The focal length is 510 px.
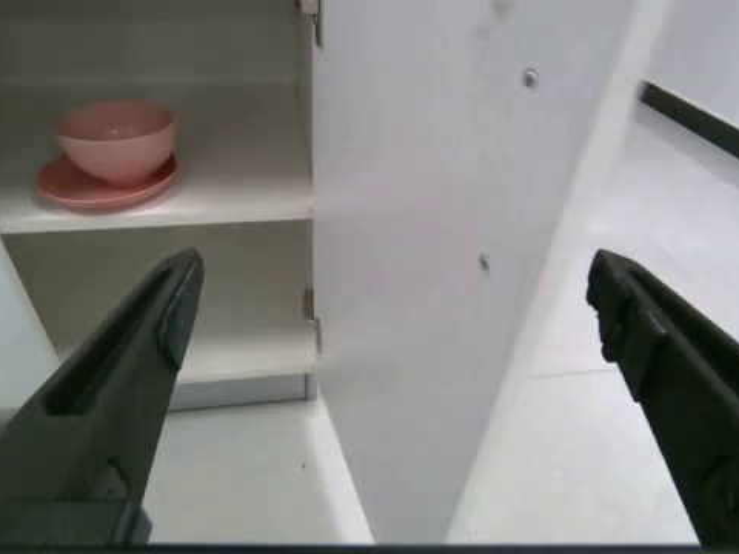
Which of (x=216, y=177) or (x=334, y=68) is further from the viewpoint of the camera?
(x=216, y=177)

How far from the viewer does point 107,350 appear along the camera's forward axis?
0.089m

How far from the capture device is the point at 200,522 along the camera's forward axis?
0.714 m

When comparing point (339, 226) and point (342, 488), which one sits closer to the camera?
point (339, 226)

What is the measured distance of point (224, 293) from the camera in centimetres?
88.1

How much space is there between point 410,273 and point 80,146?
0.442 metres

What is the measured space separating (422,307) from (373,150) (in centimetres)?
13.6

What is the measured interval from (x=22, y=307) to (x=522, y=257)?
639 mm

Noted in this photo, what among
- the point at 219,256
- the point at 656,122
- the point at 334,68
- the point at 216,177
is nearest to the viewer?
the point at 334,68

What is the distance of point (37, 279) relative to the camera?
870 millimetres

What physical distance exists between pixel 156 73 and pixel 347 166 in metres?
0.644

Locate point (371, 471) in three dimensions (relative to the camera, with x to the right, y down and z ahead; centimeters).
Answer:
(0.2, 23.0, 58.8)

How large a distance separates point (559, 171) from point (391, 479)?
40.0cm

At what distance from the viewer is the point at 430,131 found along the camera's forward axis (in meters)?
0.309

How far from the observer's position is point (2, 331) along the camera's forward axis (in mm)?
636

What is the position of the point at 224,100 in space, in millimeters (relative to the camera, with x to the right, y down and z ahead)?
(-249, -300, 846)

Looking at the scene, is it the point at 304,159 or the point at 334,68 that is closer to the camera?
the point at 334,68

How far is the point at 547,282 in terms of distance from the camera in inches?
9.30

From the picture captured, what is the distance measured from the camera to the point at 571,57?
195 millimetres

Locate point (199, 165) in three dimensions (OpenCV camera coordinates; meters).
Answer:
(-0.235, -0.153, 0.684)

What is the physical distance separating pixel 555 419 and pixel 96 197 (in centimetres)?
78.8

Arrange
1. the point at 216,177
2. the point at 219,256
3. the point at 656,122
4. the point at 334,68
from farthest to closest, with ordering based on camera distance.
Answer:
the point at 656,122 > the point at 219,256 > the point at 216,177 > the point at 334,68

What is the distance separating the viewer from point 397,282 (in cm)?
40.8
